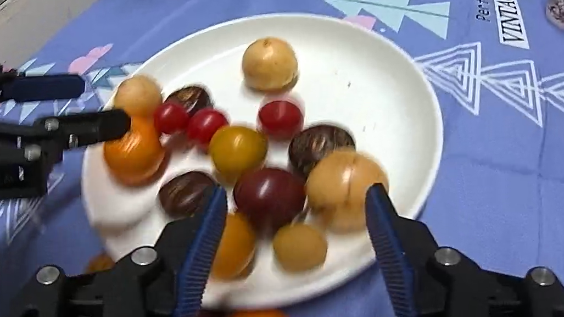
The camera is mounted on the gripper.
The width across the red tomato at pixel (279, 117) works out to 31 millimeters.
The photo places the white plate at pixel (359, 82) at a depth of 274 millimeters.
The distance from the camera to the red tomato at pixel (279, 117) is 225 millimeters.
